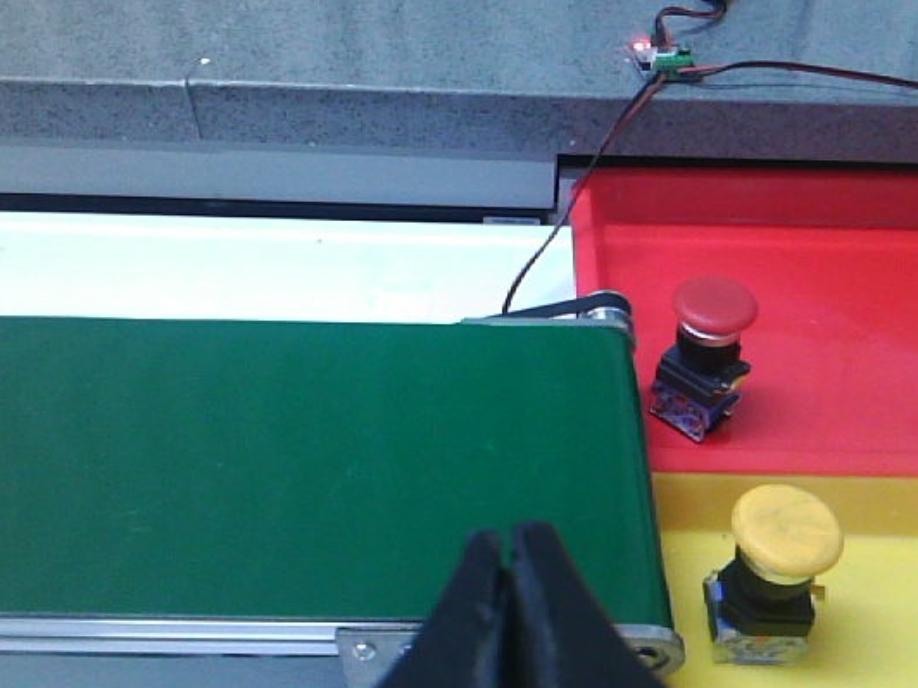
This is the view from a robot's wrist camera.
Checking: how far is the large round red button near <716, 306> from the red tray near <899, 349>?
Straight line: 159 mm.

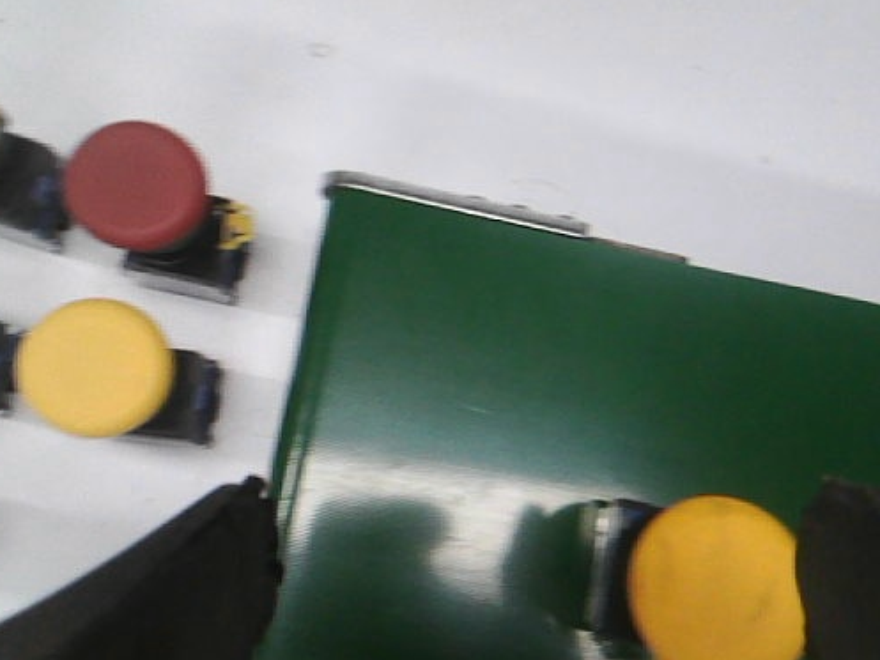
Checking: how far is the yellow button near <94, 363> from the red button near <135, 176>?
Straight line: 54 mm.

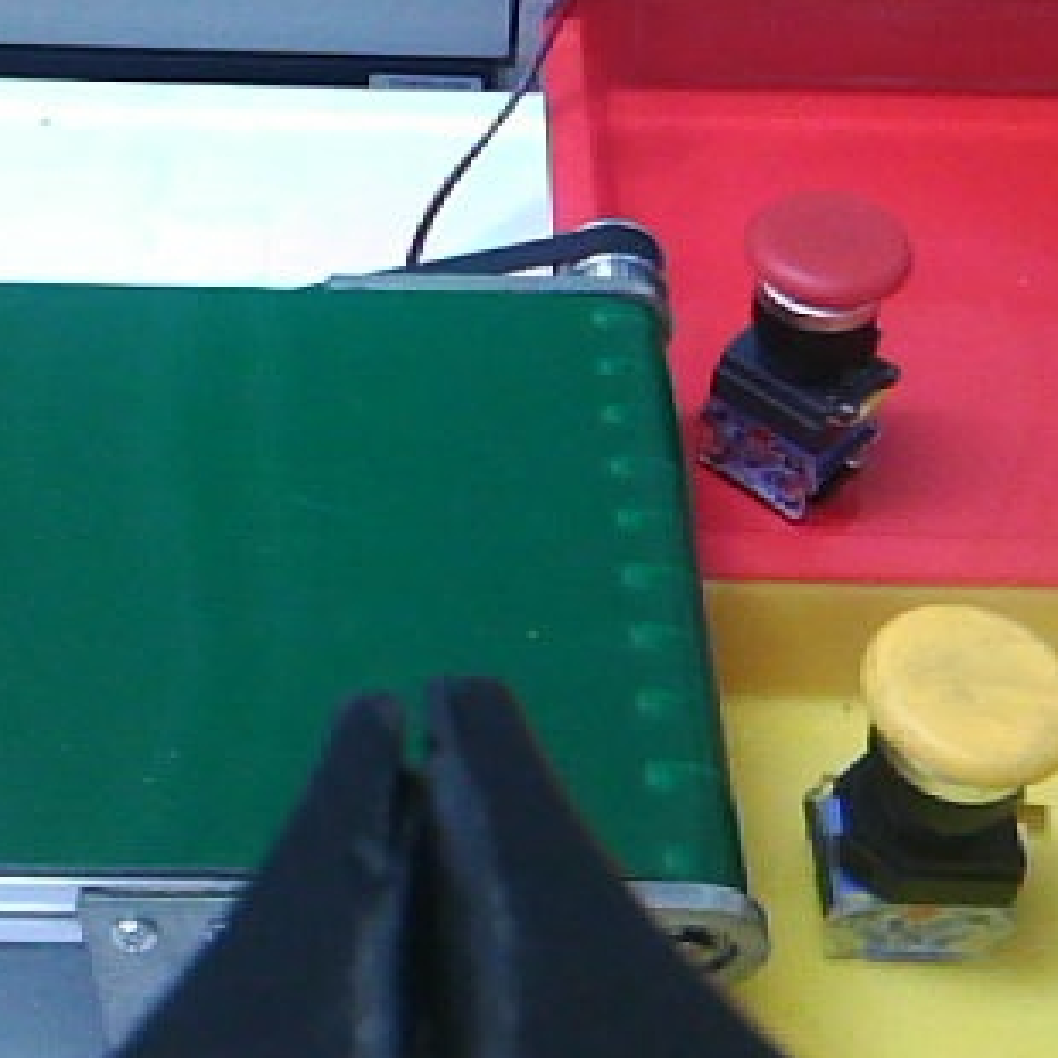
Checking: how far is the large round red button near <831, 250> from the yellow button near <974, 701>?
Straight line: 123 mm.

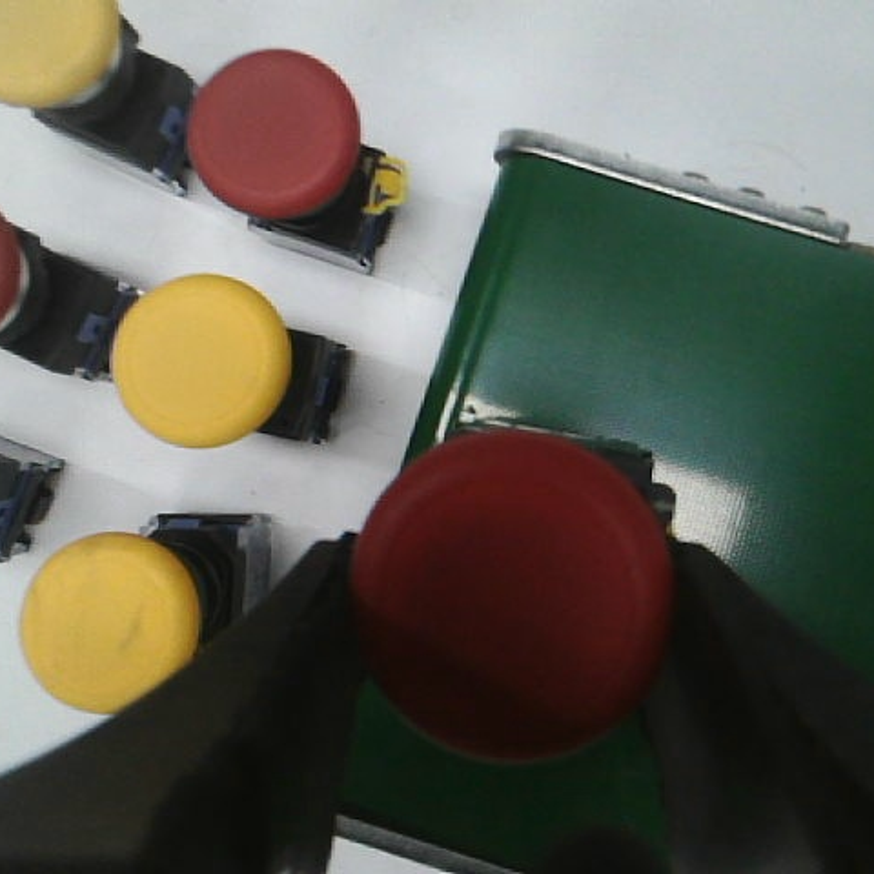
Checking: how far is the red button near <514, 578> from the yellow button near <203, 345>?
Straight line: 120 mm.

